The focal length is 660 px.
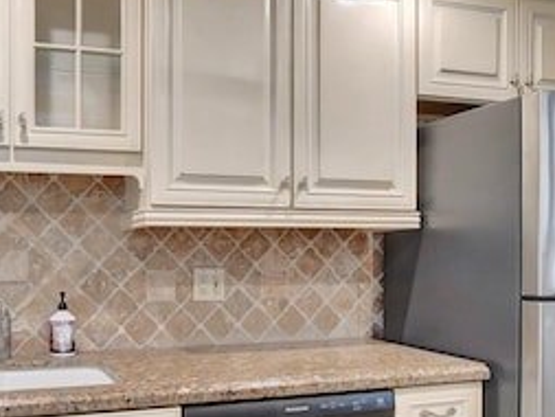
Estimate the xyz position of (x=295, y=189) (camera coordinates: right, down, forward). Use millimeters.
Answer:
(47, -55, 2122)

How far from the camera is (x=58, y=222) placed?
2.10 metres

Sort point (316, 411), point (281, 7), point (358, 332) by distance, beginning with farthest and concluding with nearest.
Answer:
point (358, 332) → point (281, 7) → point (316, 411)

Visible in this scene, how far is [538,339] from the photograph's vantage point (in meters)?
1.87

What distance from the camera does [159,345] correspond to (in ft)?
7.26

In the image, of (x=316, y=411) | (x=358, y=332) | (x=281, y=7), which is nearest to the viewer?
(x=316, y=411)

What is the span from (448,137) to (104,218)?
3.83 ft

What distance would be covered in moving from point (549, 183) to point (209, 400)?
1095 millimetres

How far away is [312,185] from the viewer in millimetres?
2148

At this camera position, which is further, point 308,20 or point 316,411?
point 308,20

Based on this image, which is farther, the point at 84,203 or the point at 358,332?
the point at 358,332

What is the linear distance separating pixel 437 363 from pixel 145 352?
3.04ft

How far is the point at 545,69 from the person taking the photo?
253 centimetres

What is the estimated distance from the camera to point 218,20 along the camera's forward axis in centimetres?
203

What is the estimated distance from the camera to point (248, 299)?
237cm

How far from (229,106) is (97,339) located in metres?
0.88

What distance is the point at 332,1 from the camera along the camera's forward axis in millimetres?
2199

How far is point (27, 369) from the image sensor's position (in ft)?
6.17

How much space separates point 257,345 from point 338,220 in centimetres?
54

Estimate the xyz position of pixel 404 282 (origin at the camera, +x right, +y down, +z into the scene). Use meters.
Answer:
(0.45, 0.27, 2.44)

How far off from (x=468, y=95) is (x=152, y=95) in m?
1.14

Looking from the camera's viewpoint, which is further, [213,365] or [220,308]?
[220,308]

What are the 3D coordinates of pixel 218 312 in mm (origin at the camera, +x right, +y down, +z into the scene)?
(-217, 375, 2314)
